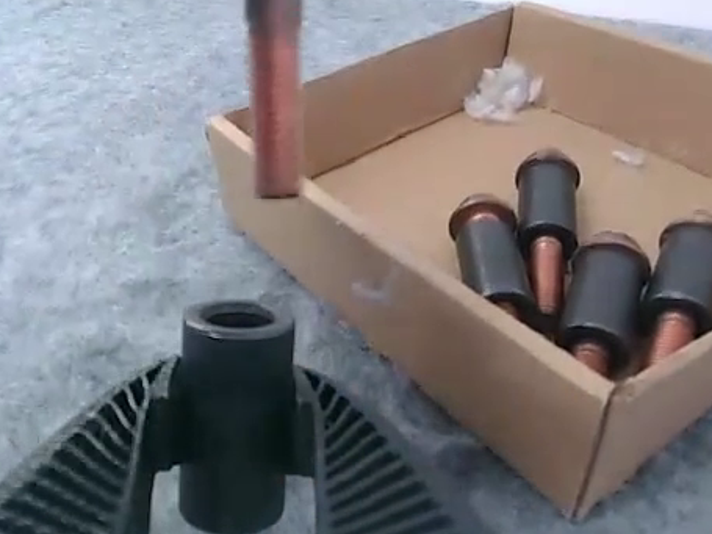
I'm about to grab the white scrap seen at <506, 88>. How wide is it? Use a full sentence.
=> In reality, the white scrap seen at <506, 88> is 0.021 m wide.
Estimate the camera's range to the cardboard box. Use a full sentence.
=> As far as I can tell, the cardboard box is 0.284 m from the camera.
